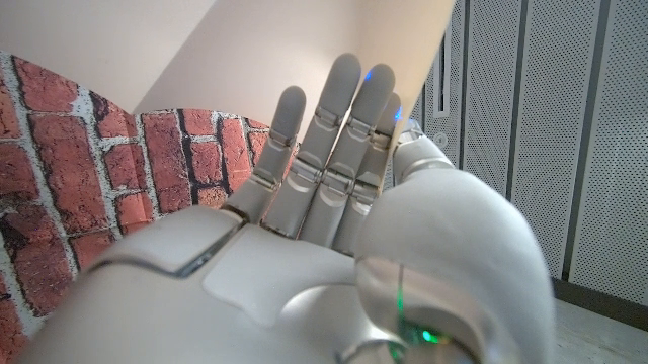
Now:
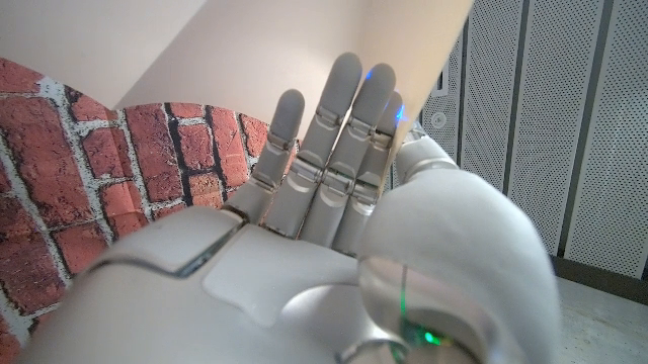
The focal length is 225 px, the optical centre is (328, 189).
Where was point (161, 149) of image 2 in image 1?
[174, 163]
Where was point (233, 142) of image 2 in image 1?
[240, 158]
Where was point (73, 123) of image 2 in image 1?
[98, 139]
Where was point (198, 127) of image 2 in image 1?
[209, 144]
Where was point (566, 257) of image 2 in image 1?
[571, 281]
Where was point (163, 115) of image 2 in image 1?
[178, 133]
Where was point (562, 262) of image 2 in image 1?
[566, 285]
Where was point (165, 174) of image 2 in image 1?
[176, 187]
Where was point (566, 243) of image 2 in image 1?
[570, 265]
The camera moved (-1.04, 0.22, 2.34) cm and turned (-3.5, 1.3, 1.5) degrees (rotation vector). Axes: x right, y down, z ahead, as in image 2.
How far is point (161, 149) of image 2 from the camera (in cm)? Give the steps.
Same point in image 1: (174, 163)
Lens distortion: small
With the camera's turn undone = (174, 163) rotated by (3.5, -1.3, -1.5) degrees = (164, 153)
Disparity in y = 153 − 149 = 4 px, too small to triangulate
Depth by eye ≈ 43.3 cm
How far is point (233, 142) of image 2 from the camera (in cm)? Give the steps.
Same point in image 1: (240, 158)
Lens distortion: small
With the camera's turn undone = (240, 158) rotated by (3.5, -1.3, -1.5) degrees = (232, 146)
Disparity in y = 146 − 142 = 4 px, too small to triangulate
Depth by eye ≈ 50.8 cm
